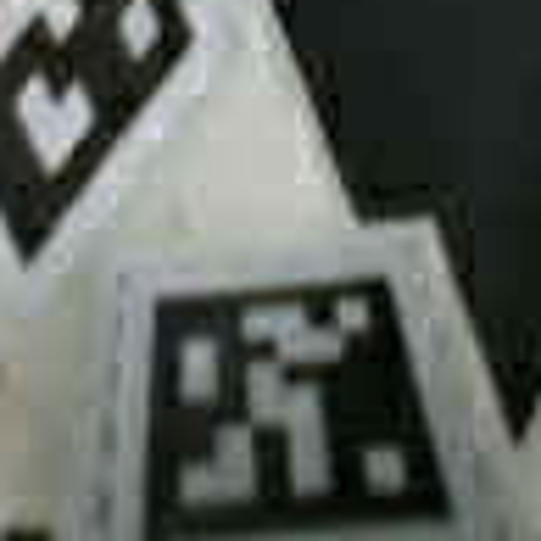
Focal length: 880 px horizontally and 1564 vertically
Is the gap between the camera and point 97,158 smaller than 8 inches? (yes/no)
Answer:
Yes
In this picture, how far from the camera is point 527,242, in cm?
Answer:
20.3 centimetres
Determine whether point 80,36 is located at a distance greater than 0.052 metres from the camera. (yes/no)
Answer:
Yes
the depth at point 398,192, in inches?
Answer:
7.7 inches
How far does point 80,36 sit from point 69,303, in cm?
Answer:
1.6 centimetres
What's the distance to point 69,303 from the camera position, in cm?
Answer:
9.3 centimetres
